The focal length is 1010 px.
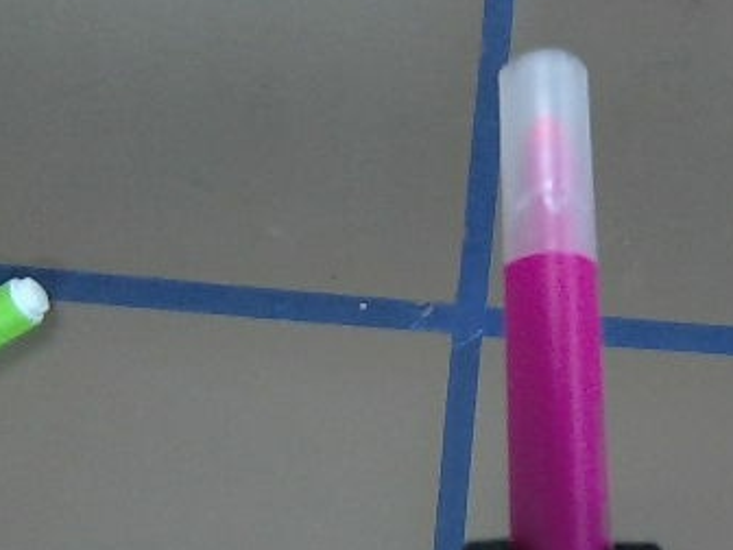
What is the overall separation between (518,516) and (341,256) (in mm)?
193

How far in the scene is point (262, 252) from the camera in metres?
0.338

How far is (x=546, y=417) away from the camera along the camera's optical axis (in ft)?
0.499

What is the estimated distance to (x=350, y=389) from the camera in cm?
33.8

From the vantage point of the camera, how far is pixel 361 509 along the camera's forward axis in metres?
0.338

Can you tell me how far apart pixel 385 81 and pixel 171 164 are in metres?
0.074

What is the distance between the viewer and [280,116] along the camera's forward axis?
33.7 centimetres

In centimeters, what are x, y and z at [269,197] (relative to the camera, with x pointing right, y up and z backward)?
(-3.1, 2.5, -33.7)

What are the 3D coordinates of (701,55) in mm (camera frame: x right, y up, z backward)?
(114, 75, -334)

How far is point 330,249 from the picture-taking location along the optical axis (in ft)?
1.106

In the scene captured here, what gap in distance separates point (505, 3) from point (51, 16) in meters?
0.147

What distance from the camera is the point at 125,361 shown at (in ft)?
1.113

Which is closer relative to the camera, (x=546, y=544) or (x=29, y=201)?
(x=546, y=544)

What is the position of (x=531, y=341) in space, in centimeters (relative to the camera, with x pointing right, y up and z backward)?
(2.6, -1.0, -15.7)

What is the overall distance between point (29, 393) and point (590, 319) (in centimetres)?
23.3

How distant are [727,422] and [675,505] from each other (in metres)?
0.033

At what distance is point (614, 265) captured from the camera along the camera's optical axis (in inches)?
13.20

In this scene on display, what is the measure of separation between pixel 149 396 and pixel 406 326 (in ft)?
0.281

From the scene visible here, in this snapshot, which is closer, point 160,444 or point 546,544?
point 546,544

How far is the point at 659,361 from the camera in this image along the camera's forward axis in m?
0.336
